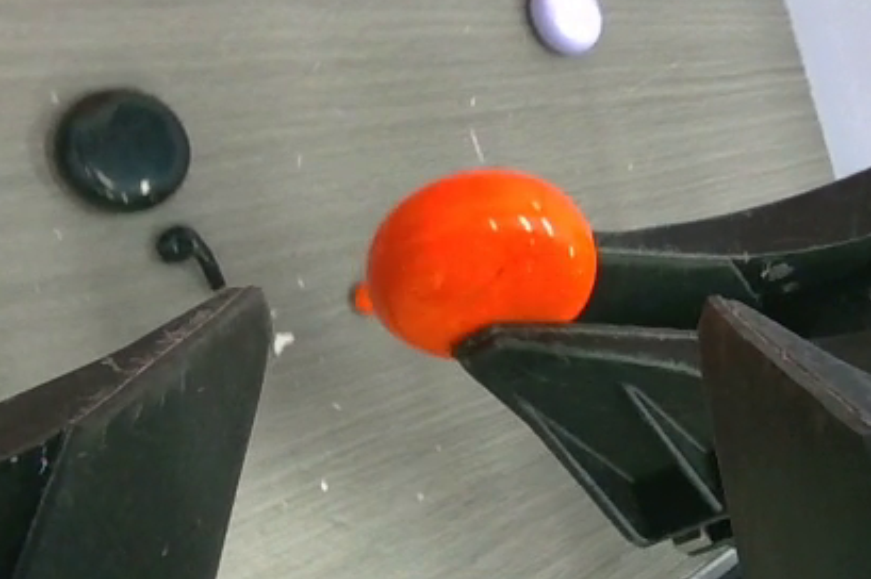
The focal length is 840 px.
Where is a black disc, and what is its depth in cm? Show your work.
Pixel: (120, 143)
Edges: (121, 90), (121, 211)
Size in pixels = 211 - 90 = 121 px
Physical size ~ 4.6 cm
Depth = focal length * physical size / size in pixels = 840 * 4.6 / 121 = 31.9 cm
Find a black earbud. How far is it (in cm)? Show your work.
Pixel: (182, 243)
Edges: (160, 236), (220, 269)
Size in pixels = sqrt((220 - 160)**2 + (269 - 236)**2) = 68 px
Physical size ~ 2.6 cm
Depth = focal length * physical size / size in pixels = 840 * 2.6 / 68 = 32.1 cm
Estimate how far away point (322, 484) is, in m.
0.350
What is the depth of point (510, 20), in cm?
48.4
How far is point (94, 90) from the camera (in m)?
0.325
